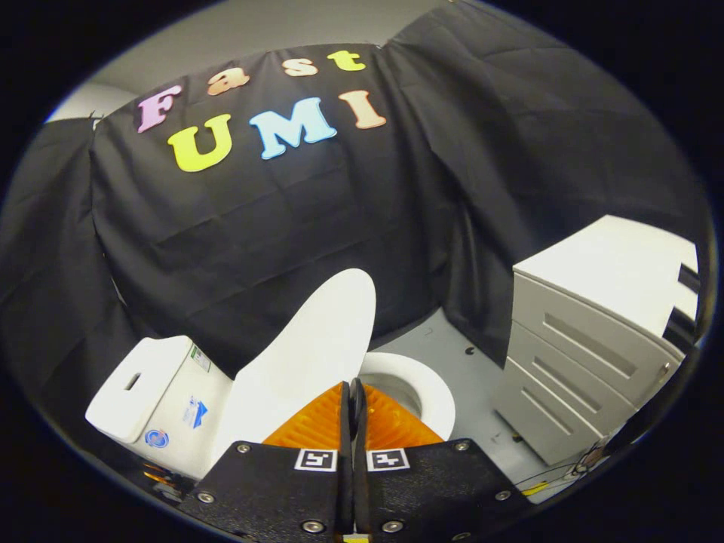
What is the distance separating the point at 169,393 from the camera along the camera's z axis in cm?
25.6

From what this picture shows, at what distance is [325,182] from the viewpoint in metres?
0.997

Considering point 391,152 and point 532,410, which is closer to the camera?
point 532,410

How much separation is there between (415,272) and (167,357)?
109.7 centimetres

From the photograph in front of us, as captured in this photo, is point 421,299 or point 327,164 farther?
point 421,299

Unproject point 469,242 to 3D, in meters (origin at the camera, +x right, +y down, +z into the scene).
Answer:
(0.487, -0.155, 1.043)

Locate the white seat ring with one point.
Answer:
[429,388]

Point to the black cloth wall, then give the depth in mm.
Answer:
[244,240], 945 mm

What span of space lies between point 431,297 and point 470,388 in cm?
63.5

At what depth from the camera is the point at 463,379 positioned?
0.778 meters

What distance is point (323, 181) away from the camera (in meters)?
0.994

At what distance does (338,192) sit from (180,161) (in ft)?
2.544

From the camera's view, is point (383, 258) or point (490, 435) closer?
point (490, 435)

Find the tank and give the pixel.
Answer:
[150,388]

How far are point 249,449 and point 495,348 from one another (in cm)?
106.0

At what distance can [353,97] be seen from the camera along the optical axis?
3.080ft

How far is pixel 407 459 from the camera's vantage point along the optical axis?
58 mm

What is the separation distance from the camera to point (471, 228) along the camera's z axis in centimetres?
100.0

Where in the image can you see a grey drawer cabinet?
(584, 355)

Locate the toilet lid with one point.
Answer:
[312,347]

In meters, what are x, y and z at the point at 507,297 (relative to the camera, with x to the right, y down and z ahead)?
(0.631, 0.123, 0.939)

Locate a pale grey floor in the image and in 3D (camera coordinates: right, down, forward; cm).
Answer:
(463, 376), at (38.2, 44.6, 79.1)

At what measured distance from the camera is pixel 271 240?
97.9 centimetres
